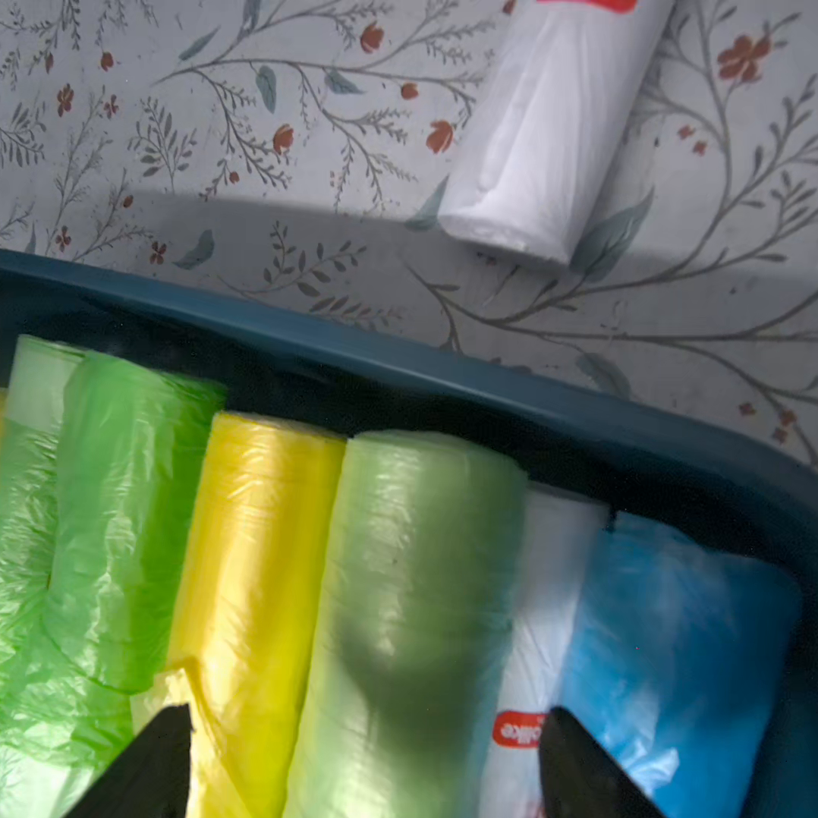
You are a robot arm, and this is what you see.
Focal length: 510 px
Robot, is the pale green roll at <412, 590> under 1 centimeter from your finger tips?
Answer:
Nope
